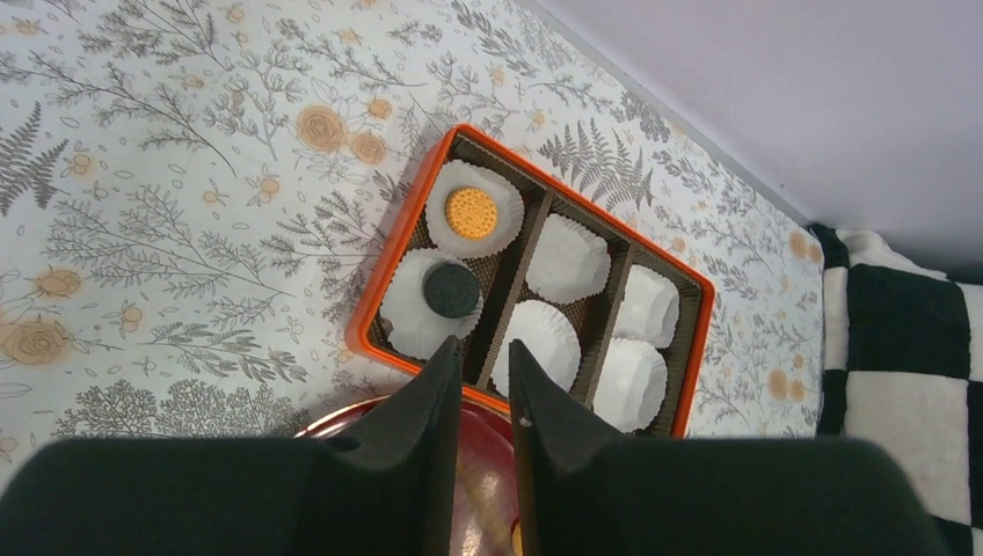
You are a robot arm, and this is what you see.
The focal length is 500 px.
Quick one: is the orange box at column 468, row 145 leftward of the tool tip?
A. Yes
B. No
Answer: A
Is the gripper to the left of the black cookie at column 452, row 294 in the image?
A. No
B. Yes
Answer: A
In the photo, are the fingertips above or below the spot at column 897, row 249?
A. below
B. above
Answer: A
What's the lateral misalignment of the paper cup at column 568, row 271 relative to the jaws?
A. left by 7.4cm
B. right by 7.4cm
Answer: B
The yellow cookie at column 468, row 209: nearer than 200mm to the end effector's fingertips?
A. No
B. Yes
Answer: A
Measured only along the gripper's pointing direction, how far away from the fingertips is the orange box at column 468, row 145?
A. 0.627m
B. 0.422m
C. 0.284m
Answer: C
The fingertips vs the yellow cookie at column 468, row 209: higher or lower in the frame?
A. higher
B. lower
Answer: B
